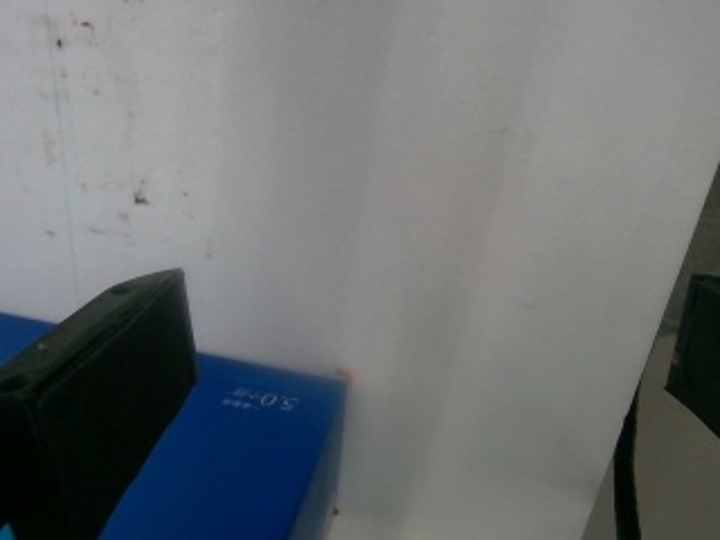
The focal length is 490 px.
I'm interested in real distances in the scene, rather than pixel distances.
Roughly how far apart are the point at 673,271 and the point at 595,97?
0.280 ft

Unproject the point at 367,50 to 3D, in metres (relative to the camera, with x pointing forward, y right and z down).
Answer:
(0.203, 0.004, -0.092)

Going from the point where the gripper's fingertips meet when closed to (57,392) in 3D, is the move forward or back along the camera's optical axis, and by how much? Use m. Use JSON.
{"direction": "back", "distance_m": 0.051}

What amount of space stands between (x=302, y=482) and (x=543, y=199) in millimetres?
155

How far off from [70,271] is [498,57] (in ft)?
0.779

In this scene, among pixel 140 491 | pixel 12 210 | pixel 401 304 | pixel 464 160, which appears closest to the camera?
pixel 140 491

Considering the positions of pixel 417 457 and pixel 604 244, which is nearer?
pixel 604 244

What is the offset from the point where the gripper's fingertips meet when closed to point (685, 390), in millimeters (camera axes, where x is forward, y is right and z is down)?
(-23, 46, 16)

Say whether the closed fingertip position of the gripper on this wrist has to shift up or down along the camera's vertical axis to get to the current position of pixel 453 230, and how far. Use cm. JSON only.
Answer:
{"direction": "up", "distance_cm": 2.4}

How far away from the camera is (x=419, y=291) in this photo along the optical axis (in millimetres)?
234

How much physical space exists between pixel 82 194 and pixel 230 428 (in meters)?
0.139

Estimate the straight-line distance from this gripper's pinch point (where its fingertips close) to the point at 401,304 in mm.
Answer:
126

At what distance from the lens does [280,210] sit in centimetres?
23.3

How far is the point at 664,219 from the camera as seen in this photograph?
0.204 m

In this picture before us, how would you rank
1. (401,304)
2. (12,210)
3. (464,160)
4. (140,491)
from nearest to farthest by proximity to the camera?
(140,491) < (464,160) < (401,304) < (12,210)

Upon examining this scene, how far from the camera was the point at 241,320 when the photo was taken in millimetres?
256

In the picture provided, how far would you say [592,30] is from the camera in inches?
7.31

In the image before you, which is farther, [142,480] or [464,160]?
[464,160]

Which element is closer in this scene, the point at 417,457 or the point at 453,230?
the point at 453,230

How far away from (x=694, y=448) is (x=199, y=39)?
110.1cm

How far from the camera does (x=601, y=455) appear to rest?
24.6 centimetres

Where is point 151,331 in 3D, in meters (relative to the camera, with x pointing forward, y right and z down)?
(0.082, -0.034, 0.010)

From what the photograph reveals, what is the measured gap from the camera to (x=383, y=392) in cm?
25.6

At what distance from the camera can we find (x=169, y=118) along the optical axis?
0.227 meters

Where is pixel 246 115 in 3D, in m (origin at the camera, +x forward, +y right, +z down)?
(0.221, -0.051, -0.069)

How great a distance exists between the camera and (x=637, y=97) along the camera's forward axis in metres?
0.191

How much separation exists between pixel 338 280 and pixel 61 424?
180mm
